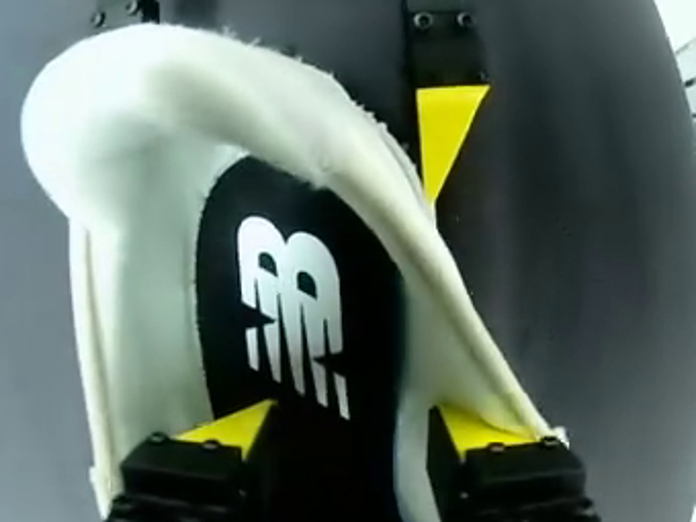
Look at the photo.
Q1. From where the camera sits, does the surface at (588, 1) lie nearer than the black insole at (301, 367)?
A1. no

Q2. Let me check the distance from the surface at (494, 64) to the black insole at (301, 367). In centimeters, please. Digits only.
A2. 13.0

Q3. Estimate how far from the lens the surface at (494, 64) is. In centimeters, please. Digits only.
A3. 14.8

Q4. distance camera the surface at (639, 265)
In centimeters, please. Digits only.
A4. 14.7

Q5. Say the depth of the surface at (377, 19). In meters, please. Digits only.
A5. 0.152

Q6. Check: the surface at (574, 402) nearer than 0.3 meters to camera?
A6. yes

